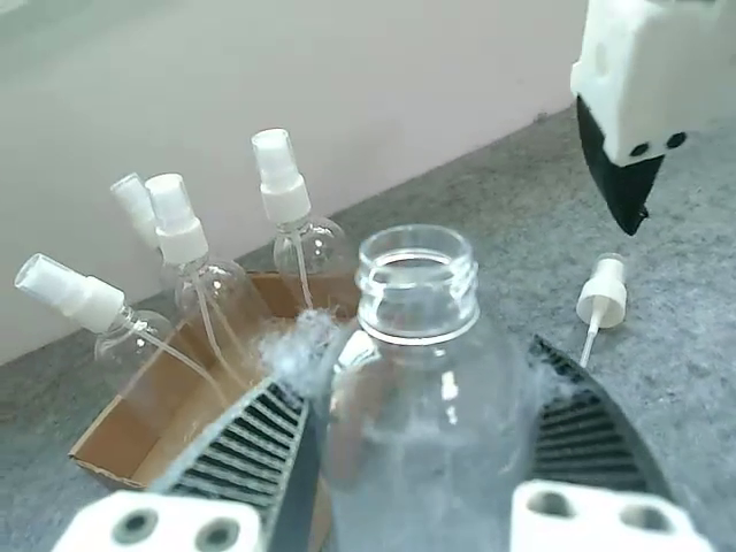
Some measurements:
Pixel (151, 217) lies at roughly 289 millimetres from the camera.
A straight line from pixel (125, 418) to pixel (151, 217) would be 118 millimetres long.
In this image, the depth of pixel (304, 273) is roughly 275 millimetres.
